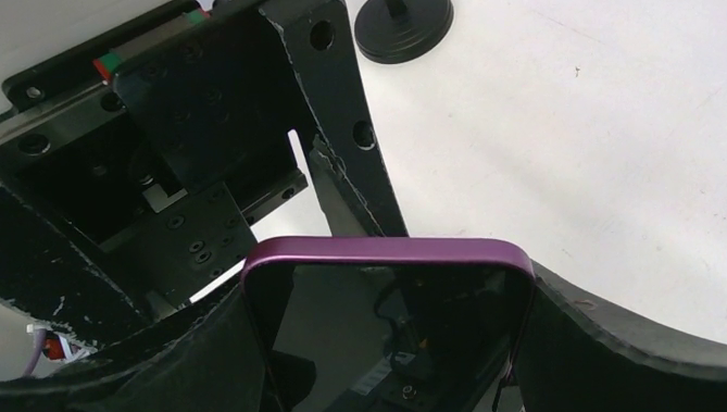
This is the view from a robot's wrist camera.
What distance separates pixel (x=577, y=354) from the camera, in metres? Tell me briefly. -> About 0.086 m from the camera.
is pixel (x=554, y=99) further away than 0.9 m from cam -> No.
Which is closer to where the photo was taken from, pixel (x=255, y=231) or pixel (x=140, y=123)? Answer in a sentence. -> Pixel (x=140, y=123) is closer to the camera.
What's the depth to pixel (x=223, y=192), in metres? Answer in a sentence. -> It's roughly 0.157 m from the lens.
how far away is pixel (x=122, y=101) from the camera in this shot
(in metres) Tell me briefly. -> Approximately 0.117 m.
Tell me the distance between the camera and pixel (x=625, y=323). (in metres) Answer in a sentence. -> The camera is 0.084 m from pixel (x=625, y=323).
